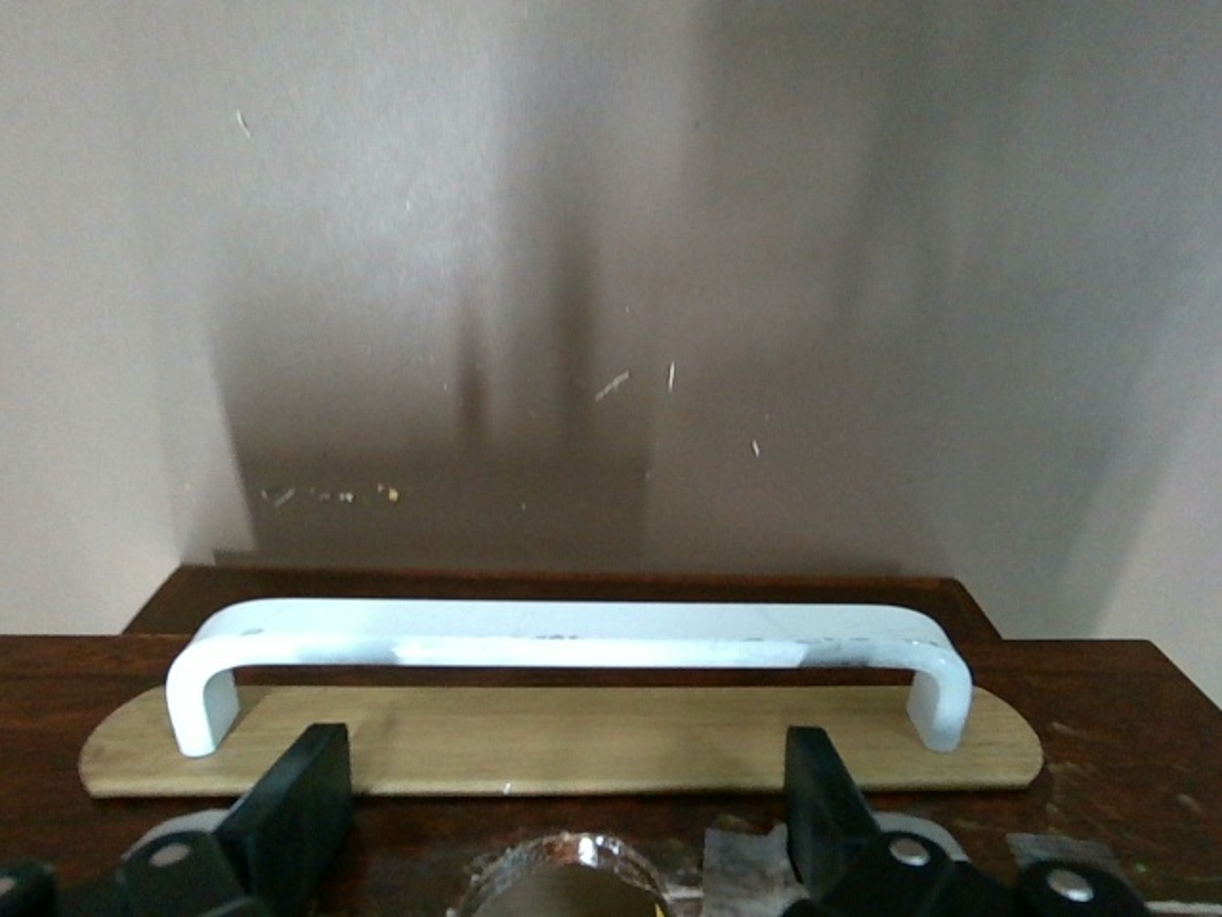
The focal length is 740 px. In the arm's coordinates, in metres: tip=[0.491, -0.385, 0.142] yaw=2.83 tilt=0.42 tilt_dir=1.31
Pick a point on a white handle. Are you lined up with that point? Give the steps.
White handle: pixel (575, 639)
Going straight down, the gripper lands at: (570, 746)
Error right in the image: about 0.002 m
Error up in the image: about 0.028 m
Image right, in the arm's axes = (cos(yaw), sin(yaw)) = (cos(2.83), sin(2.83)) = (-0.952, 0.307)
Image up, in the arm's axes = (-sin(yaw), cos(yaw)) = (-0.307, -0.952)
Move = error right * image right + error up * image up = 0.002 * (-0.952, 0.307) + 0.028 * (-0.307, -0.952) = (-0.010, -0.026) m
New position = tip + move = (0.491, -0.385) + (-0.010, -0.026) = (0.481, -0.411) m
Distance to move = sqrt((-0.010)^2 + (-0.026)^2) = 0.028 m
Lined up (within 0.02 m)? 0.028 >= 0.02, so no
